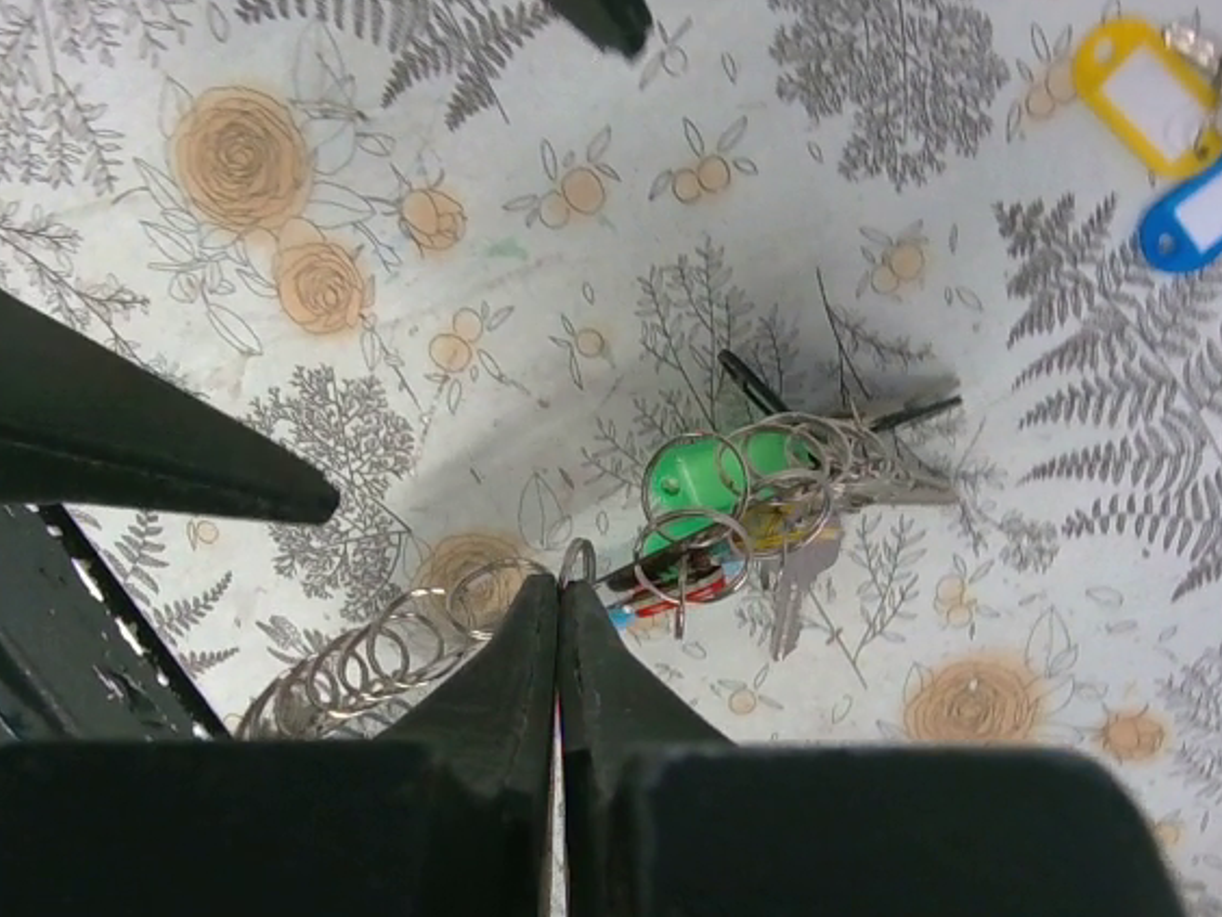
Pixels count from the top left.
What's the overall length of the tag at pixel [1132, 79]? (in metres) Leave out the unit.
0.048
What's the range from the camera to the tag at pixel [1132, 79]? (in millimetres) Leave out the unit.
223
